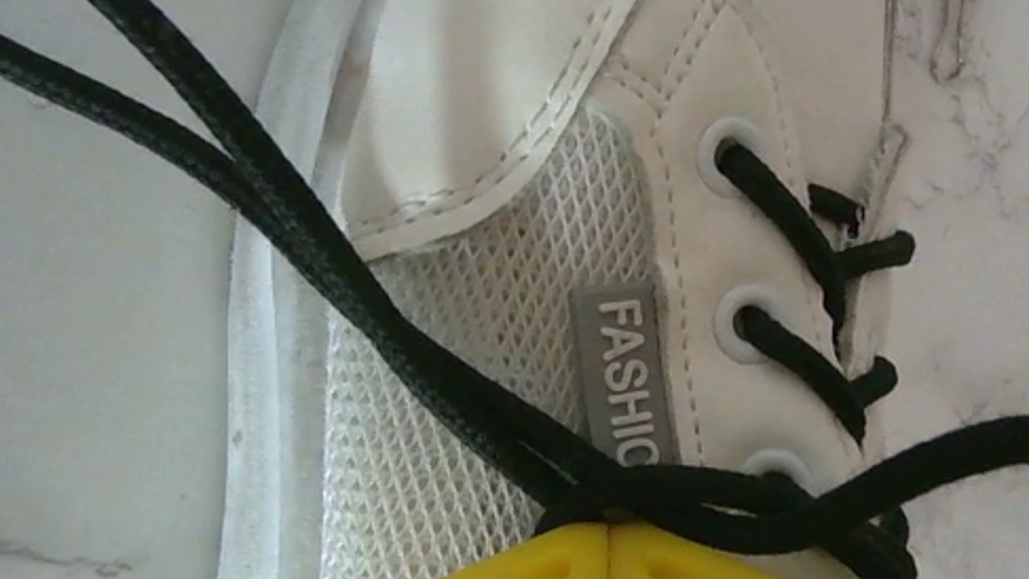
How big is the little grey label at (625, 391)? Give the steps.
Actual size ≈ 2.0 cm
Opposite edges: (611, 288), (635, 464)
Apparent size = √((635 − 611)² + (464 − 288)²) = 178 px
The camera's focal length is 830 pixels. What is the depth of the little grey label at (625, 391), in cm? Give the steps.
Distance from the camera = focal length × actual size ÷ apparent size = 830 × 2.0 ÷ 178 = 9.3 cm
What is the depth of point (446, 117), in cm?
9.1
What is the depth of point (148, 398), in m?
0.105
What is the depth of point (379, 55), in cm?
9.4
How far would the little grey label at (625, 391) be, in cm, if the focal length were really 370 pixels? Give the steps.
Distance from the camera = focal length × actual size ÷ apparent size = 370 × 2.0 ÷ 178 = 4.2 cm
